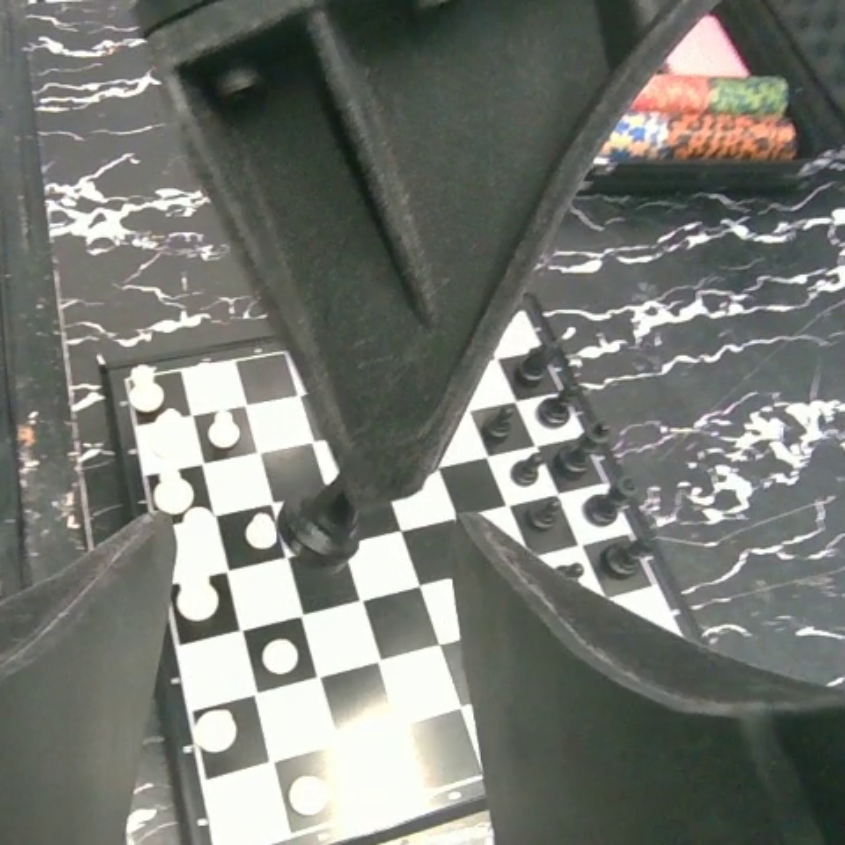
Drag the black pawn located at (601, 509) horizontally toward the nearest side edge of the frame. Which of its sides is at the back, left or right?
left
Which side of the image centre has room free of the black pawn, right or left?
left
